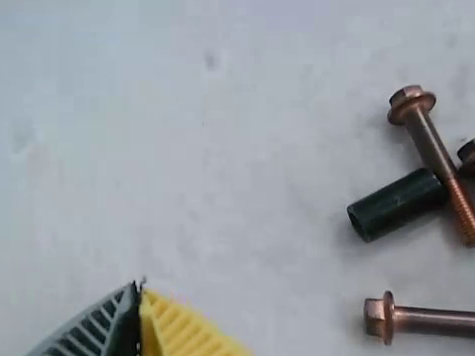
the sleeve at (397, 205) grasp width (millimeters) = 18
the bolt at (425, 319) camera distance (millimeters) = 176
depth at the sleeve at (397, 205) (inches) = 7.5
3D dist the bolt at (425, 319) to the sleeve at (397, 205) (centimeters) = 4.7
